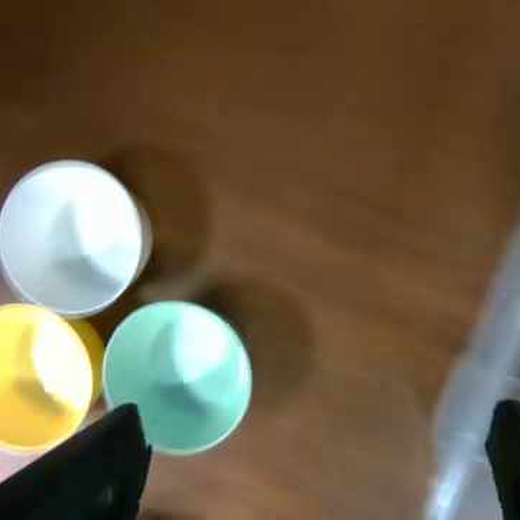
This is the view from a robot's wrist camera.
As the camera sees it, on which side, left or right, is the mint green cup at (x=175, y=356) free to be touched without a sideways swipe also catching the white cup at (x=72, y=223)?
right
Suppose the mint green cup at (x=175, y=356) and the white cup at (x=72, y=223) swapped positions. From the camera's view, which side of the mint green cup at (x=175, y=356) would the white cup at (x=72, y=223) sit on, left or right?
right
